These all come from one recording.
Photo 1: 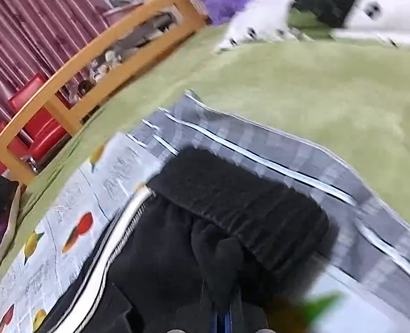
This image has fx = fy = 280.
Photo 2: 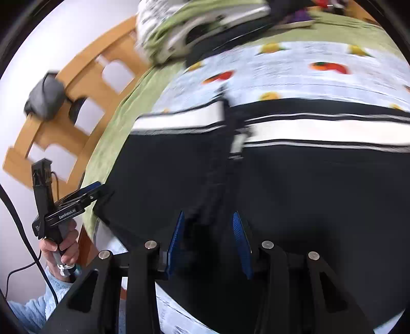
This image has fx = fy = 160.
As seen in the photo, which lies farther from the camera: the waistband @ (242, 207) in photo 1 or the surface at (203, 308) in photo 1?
the waistband @ (242, 207) in photo 1
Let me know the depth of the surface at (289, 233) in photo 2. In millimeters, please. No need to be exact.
123 millimeters
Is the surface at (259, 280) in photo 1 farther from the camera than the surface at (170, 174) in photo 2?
no
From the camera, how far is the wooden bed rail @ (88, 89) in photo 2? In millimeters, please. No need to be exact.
475 millimeters
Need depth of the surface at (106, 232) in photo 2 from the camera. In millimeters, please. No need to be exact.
267 millimeters
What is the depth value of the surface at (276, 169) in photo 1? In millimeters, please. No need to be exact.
223 millimeters
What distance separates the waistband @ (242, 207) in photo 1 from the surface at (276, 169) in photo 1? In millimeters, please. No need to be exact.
84 millimeters
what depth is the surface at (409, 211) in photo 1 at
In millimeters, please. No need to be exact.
139 millimeters
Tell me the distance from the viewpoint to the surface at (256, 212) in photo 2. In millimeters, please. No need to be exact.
146 millimeters
